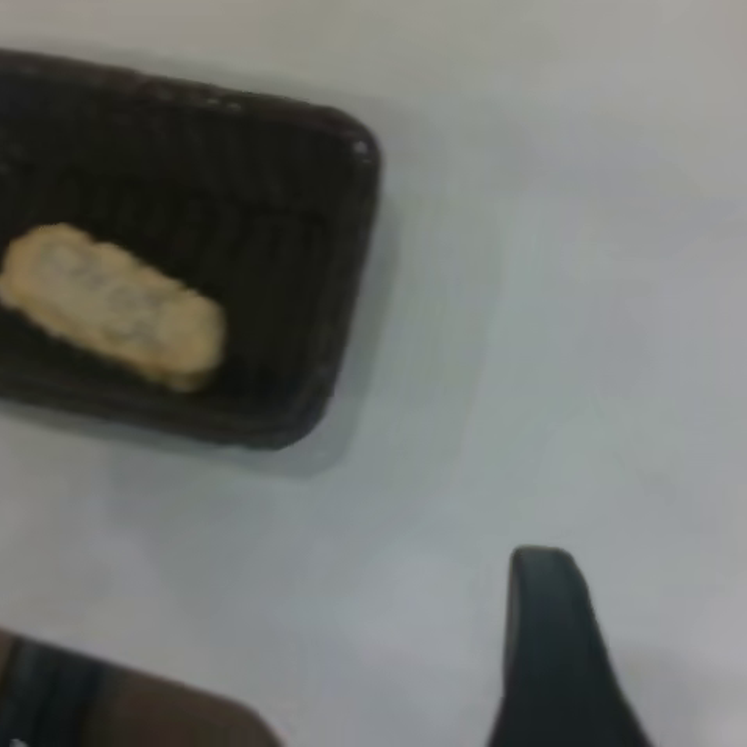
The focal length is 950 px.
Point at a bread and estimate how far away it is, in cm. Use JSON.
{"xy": [111, 305], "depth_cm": 56.7}
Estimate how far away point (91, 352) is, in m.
0.594
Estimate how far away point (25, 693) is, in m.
1.346
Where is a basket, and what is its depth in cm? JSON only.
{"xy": [313, 232], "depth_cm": 60.9}
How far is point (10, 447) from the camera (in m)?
0.613
